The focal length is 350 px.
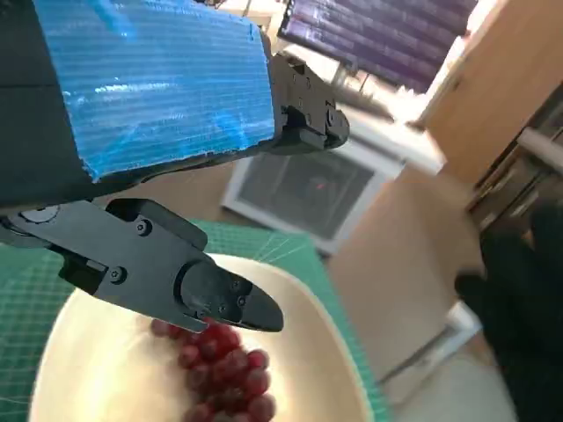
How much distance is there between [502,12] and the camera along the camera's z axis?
284.8 centimetres

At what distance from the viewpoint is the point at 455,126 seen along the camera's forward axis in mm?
3189

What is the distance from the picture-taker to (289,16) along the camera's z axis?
1.19m

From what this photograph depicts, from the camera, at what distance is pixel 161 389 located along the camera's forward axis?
274 millimetres

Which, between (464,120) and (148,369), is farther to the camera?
(464,120)

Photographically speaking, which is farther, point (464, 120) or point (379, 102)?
point (464, 120)

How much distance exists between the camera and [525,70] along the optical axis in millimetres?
2684

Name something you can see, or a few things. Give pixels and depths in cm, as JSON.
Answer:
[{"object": "plate", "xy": [88, 360], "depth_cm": 24.9}, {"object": "grapes", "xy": [224, 365], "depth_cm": 26.7}]

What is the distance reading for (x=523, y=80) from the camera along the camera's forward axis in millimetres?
2695

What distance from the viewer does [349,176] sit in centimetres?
163.1

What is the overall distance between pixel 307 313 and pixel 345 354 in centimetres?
5.5

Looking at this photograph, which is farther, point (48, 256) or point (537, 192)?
point (537, 192)

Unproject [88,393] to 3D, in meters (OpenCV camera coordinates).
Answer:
(-0.136, 0.128, 0.242)

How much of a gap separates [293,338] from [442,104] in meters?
3.53

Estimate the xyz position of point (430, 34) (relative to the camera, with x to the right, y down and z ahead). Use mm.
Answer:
(513, -609, 1165)

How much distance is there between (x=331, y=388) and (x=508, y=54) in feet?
11.19

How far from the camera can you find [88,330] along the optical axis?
250mm

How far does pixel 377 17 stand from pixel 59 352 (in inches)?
51.02
